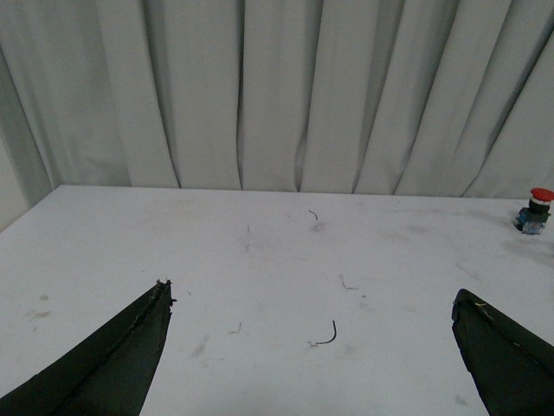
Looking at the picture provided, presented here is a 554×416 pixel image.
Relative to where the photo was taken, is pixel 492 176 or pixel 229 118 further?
pixel 492 176

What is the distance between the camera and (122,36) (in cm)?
51.4

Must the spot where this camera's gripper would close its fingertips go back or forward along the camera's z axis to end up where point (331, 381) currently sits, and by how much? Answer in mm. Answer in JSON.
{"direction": "forward", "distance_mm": 251}

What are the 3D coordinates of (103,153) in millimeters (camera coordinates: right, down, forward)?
(-329, -111, 649)

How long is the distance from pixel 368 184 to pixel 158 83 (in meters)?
0.427

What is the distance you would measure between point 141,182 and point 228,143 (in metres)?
0.199

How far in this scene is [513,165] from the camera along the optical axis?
2.150ft

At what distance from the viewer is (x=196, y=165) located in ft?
2.163

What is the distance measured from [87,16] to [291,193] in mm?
444

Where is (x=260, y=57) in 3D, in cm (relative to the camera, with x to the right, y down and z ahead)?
(-2.7, -24.3, 54.0)

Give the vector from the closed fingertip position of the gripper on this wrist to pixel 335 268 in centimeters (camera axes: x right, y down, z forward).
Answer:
(7.6, 6.0, 40.7)

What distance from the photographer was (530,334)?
80 millimetres

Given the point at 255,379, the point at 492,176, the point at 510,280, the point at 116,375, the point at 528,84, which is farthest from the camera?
the point at 492,176

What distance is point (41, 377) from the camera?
63mm

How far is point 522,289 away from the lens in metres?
0.483

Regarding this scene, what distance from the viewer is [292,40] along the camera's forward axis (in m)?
0.526

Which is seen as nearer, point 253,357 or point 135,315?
point 135,315

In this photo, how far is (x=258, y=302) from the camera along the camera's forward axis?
443mm

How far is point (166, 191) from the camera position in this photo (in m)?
0.684

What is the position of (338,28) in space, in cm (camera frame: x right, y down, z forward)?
(9.1, -27.3, 50.7)

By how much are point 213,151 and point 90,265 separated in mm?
283

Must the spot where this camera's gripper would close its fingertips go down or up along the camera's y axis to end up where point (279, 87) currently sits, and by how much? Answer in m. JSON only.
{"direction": "up", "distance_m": 0.227}

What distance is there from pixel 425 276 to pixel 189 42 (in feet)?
1.638

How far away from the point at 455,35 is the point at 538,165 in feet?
1.056

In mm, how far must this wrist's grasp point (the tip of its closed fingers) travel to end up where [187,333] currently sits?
336

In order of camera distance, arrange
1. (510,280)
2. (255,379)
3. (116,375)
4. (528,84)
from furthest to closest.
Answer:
(528,84) → (510,280) → (255,379) → (116,375)

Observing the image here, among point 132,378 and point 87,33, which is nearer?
point 132,378
